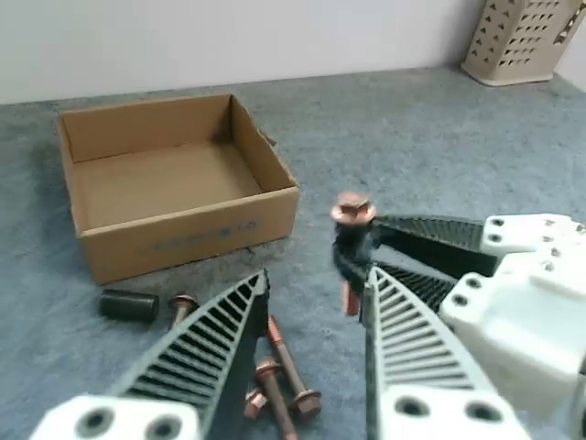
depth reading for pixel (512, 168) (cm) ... 43.9
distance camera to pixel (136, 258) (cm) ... 27.9
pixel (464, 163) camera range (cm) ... 43.7
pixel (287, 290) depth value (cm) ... 30.1
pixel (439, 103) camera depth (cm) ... 52.6
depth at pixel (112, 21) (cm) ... 41.4
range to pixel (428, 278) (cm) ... 16.5
